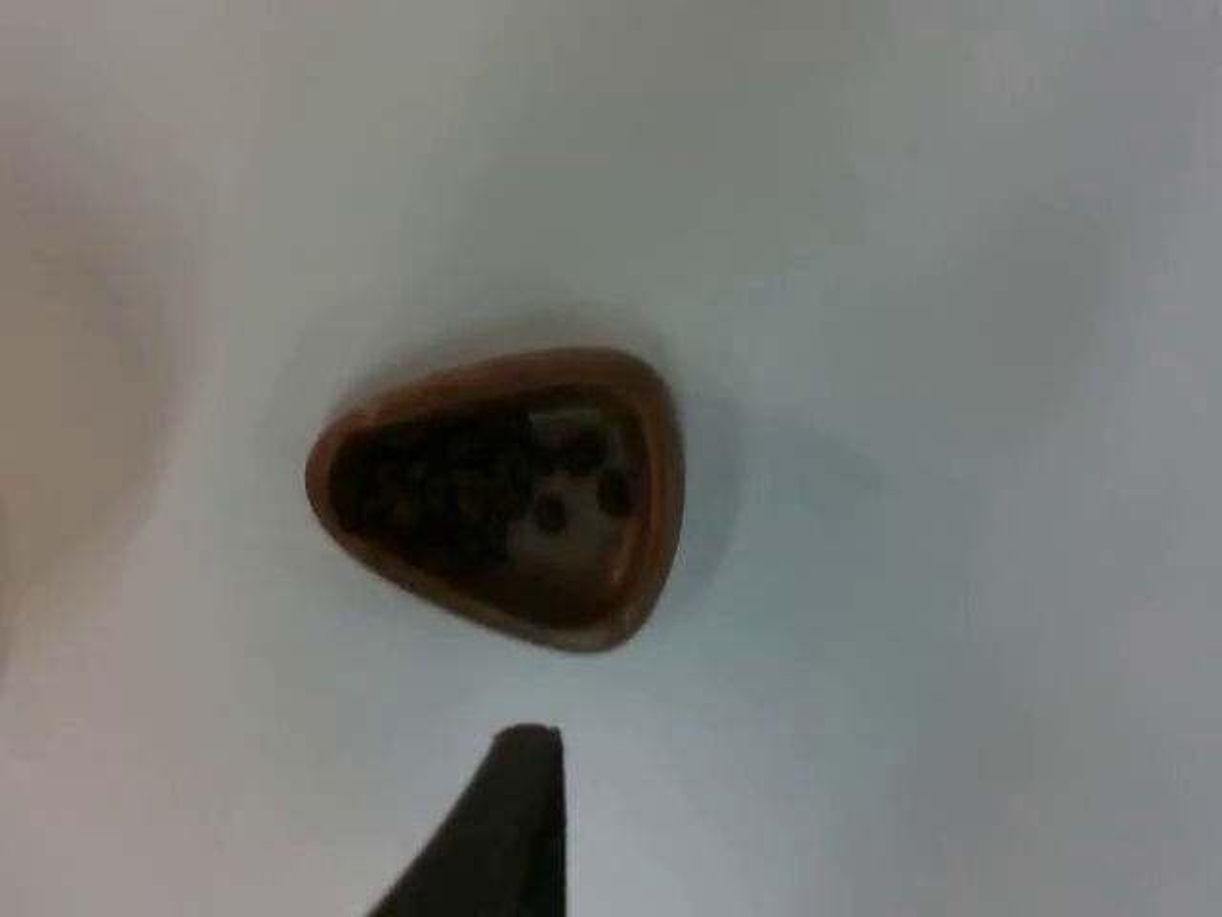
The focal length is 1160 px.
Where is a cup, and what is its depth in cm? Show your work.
Location: (506, 497)
Endpoints: (308, 499), (682, 499)
Apparent size = 682 - 308 = 374 px
Real size ≈ 9.6 cm
Distance from the camera = focal length * real size / apparent size = 1160 * 9.6 / 374 = 29.8 cm
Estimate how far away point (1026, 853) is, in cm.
31.9
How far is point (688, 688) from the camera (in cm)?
31.7
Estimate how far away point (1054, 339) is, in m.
0.310
